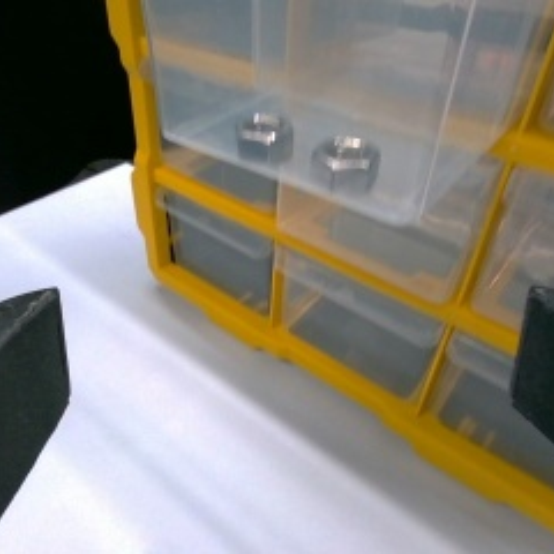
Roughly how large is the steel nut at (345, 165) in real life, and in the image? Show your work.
Physical size ≈ 2.2 cm
Edge pixels: (312, 165), (377, 165)
Size in pixels = 377 - 312 = 65 px
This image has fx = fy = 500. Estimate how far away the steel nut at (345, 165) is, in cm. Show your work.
Depth = focal length × physical size / size in pixels = 500 × 2.2 / 65 = 16.9 cm
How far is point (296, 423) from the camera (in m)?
0.35
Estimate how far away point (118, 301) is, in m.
0.44
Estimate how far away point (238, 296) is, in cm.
40.3
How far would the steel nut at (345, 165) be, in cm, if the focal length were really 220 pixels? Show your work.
Depth = focal length × physical size / size in pixels = 220 × 2.2 / 65 = 7.4 cm
